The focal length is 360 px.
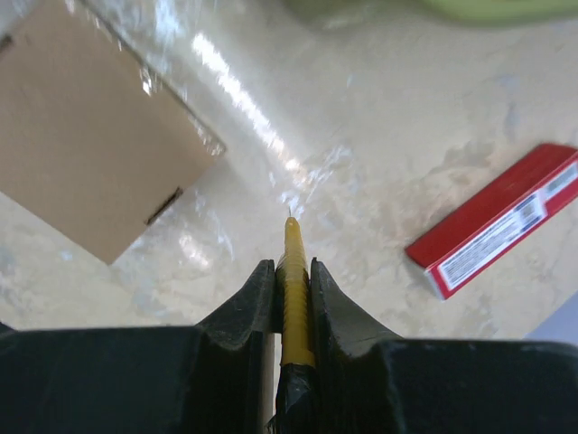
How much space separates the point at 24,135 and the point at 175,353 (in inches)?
7.98

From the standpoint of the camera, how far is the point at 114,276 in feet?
0.92

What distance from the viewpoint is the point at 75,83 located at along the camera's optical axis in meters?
0.18

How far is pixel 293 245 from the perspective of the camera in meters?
0.15

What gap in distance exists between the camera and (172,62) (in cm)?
24.1

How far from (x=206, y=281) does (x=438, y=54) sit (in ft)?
0.91

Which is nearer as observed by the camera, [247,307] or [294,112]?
[247,307]

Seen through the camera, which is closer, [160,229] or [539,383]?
[539,383]

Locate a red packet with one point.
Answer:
[497, 221]

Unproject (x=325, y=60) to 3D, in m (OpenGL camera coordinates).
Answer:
(0.023, 0.124, -0.271)

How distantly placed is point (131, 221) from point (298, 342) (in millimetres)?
154

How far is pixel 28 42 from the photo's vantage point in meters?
0.17

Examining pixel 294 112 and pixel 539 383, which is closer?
pixel 539 383

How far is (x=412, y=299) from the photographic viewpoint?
38.5 cm

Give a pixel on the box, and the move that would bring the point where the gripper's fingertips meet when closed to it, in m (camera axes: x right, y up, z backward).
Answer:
(90,136), offset (-0.109, 0.064, -0.039)

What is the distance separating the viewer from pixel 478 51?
30.8 centimetres

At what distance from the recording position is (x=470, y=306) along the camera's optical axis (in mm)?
418

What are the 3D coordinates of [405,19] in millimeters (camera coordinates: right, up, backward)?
(87, 161, -279)

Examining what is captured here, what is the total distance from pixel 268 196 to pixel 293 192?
0.02 meters
